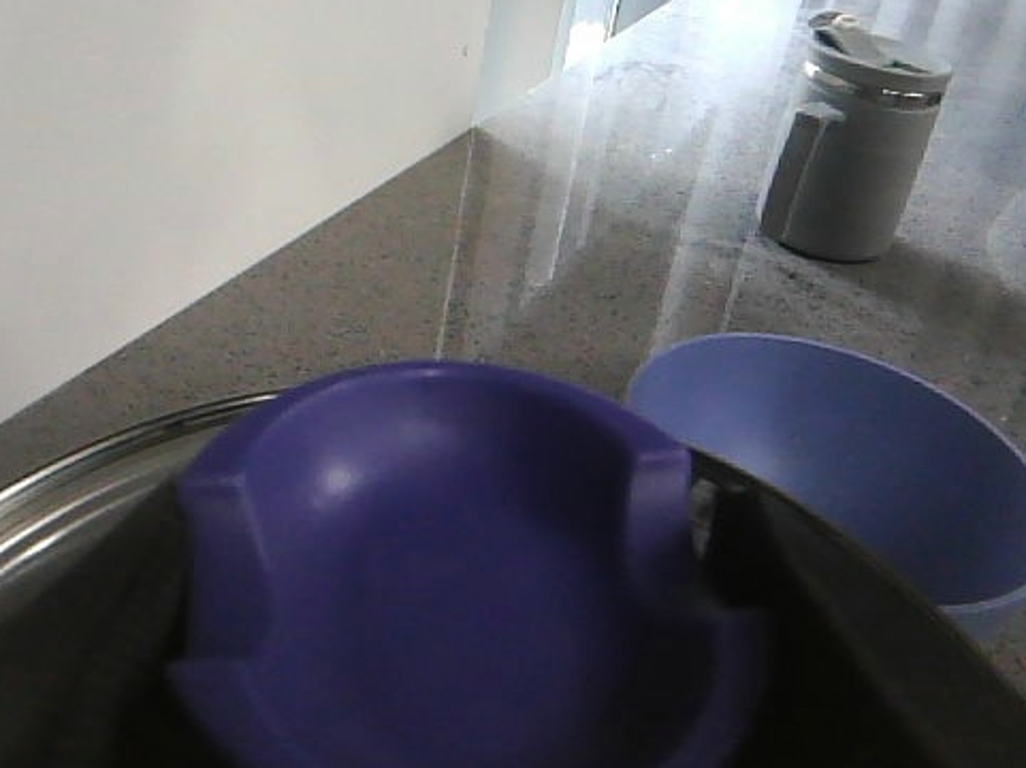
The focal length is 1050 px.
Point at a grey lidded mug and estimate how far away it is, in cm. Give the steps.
Location: (860, 141)
Edge pixels: (819, 260), (883, 36)
Apparent size = sqrt((883 - 819)**2 + (260 - 36)**2) = 233 px
Physical size ~ 15.0 cm
Depth = focal length * physical size / apparent size = 1050 * 15.0 / 233 = 67.6 cm
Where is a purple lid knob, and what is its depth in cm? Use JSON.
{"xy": [468, 557], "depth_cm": 10.7}
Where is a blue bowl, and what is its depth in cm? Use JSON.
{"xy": [873, 446], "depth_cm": 43.8}
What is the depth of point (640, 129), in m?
0.828
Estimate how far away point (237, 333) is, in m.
0.497
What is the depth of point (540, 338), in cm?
53.9
